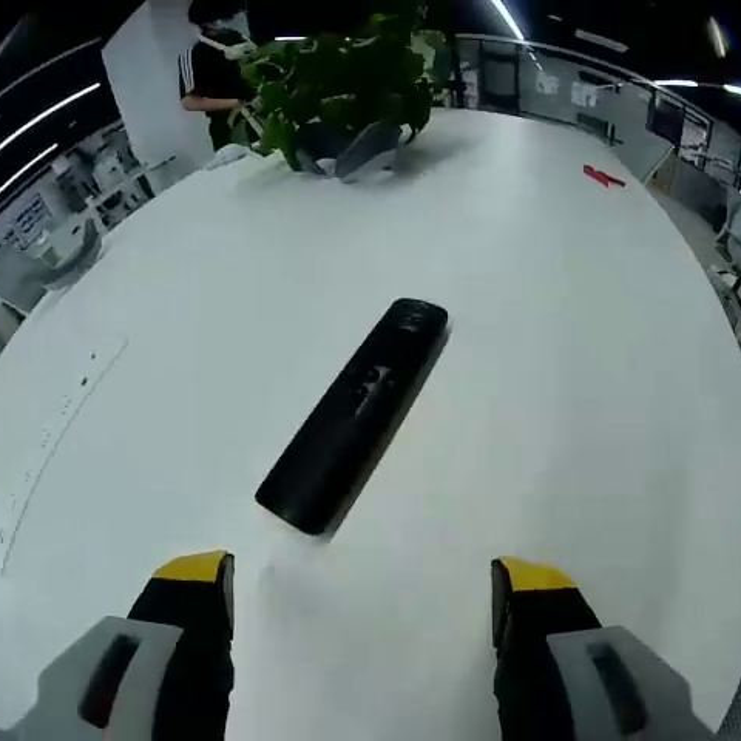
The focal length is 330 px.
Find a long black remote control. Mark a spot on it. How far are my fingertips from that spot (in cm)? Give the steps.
Where the fingertips would meet: pixel (359, 521), depth ~ 12.4 cm
Long black remote control: pixel (309, 485), depth ~ 14.4 cm
Forward = object depth - fingertip depth = 14.4 - 12.4 = 2.0 cm
Right of the fingertips ~ -2.3 cm
Down from the fingertips ~ -1.0 cm
Total distance = sqrt(forward**2 + right**2 + down**2) = sqrt(2.0**2 + (-2.3)**2 + (-1.0)**2) = 3.2 cm
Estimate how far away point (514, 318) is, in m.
0.20
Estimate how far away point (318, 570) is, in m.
0.13
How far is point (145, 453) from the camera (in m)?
0.18
